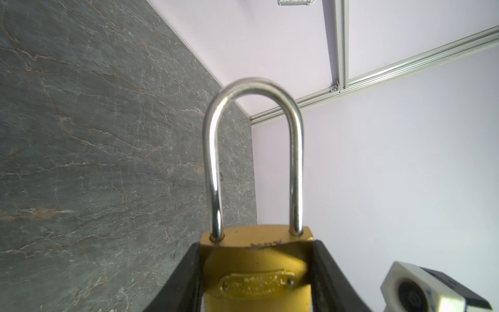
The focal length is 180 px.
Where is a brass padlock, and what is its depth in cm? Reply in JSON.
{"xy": [255, 259], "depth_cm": 7.6}
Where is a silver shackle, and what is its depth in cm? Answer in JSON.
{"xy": [248, 86], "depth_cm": 7.1}
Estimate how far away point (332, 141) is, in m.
0.66
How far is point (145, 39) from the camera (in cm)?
34.6
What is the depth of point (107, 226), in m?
0.23
